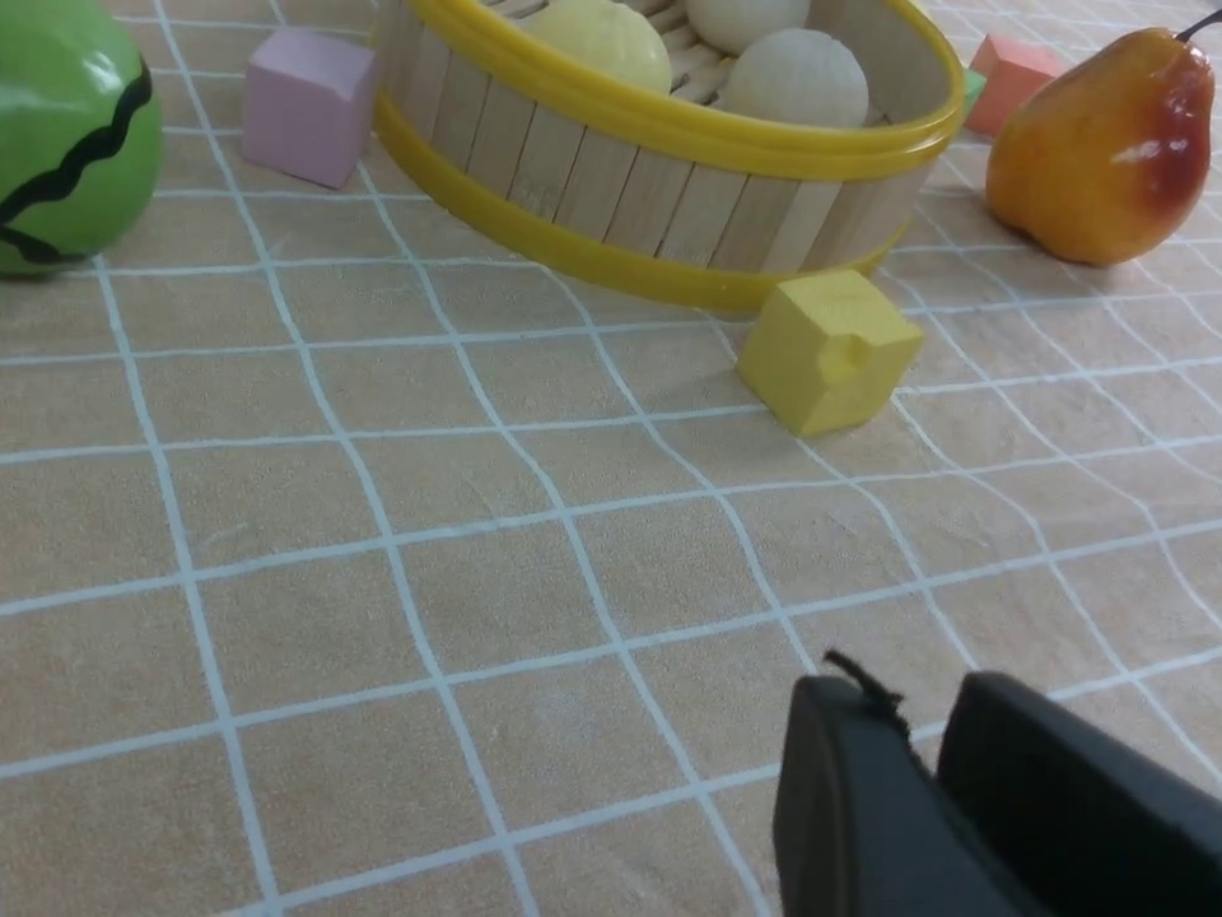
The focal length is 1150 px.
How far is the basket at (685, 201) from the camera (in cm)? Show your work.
Actual size ≈ 18.1 cm
Edge pixels: (391, 155), (937, 155)
Size in pixels = 937 - 391 = 546 px
Depth = focal length * actual size / size in pixels = 1150 * 18.1 / 546 = 38.1 cm
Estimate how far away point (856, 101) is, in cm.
40.6
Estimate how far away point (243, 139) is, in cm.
37.2
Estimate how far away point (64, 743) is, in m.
0.219
